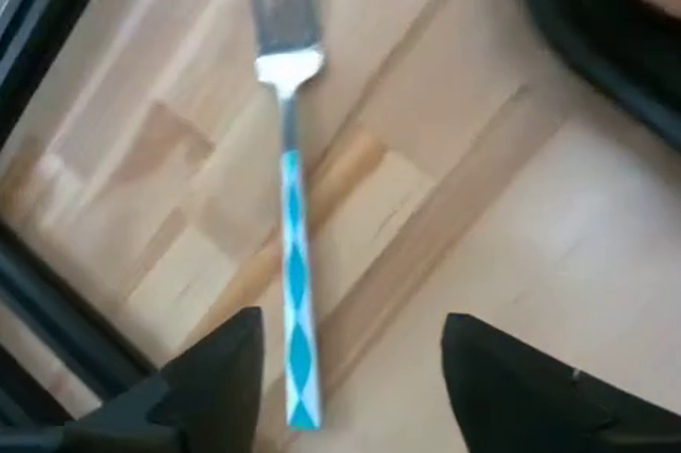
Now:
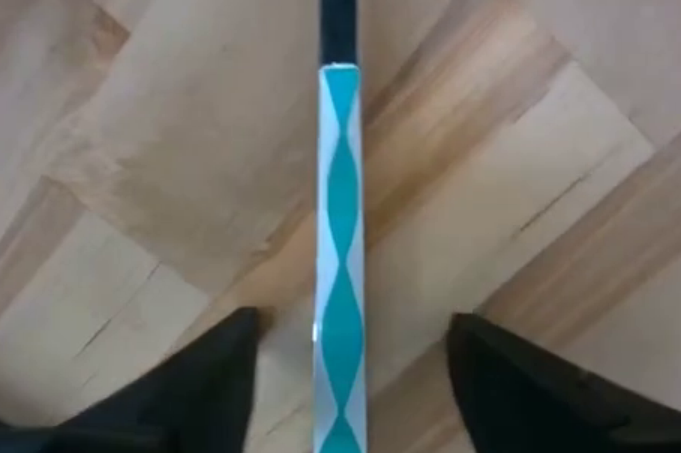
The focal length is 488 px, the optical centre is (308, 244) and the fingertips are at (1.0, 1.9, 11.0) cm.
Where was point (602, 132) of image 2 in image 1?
[410, 176]
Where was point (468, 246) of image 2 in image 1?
[360, 234]
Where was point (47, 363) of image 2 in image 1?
[160, 305]
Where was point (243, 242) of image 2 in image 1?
[254, 238]
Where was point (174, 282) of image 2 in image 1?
[223, 259]
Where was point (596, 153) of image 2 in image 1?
[408, 187]
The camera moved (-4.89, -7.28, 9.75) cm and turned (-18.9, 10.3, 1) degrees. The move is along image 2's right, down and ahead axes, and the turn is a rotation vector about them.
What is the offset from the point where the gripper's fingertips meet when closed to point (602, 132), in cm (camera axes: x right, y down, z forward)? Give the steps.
Same point in image 1: (410, 176)
Lens distortion: small
Without the rotation = (410, 176) rotated by (18.9, -10.3, -1) degrees = (323, -1)
Shift in x = 323 - 602 = -279 px
Pixels from centre = 323 - 308 = 15 px
Depth = (focal length * move right - pixels from centre * move ahead) / shift = (488 * (-4.89) - 15 * 9.75) / (-279) = (-2386.32 - 146.25) / (-279) = -2532.57 / (-279) = 9.1 cm
Right of the camera = (x - centre x) * depth / focal length = (602 - 308) * 9.1 / 488 = 5.5 cm
Down from the camera = (y - centre y) * depth / focal length = (132 - 244) * 9.1 / 488 = -2.1 cm
Offset = (right, down, depth) - fingertips = (5.5, -2.1, 9.1) - (1.0, 1.9, 11.0) = (4.5, -4.0, -1.9) cm
Between the fingers? no
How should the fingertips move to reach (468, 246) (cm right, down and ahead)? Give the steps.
Same point in image 1: (360, 234)
Lens distortion: small
Without the rotation = (360, 234) rotated by (18.9, -10.3, -1) degrees = (270, 65)
Shift in x = 270 - 468 = -198 px
Pixels from centre = 270 - 308 = -38 px
Depth = (focal length * move right - pixels from centre * move ahead) / shift = (488 * (-4.89) - (-38) * 9.75) / (-198) = (-2386.32 - (-370.5)) / (-198) = -2015.82 / (-198) = 10.2 cm
Right of the camera = (x - centre x) * depth / focal length = (468 - 308) * 10.2 / 488 = 3.3 cm
Down from the camera = (y - centre y) * depth / focal length = (246 - 244) * 10.2 / 488 = 0.0 cm
Offset = (right, down, depth) - fingertips = (3.3, 0.0, 10.2) - (1.0, 1.9, 11.0) = (2.3, -1.9, -0.8) cm
Between the fingers? no
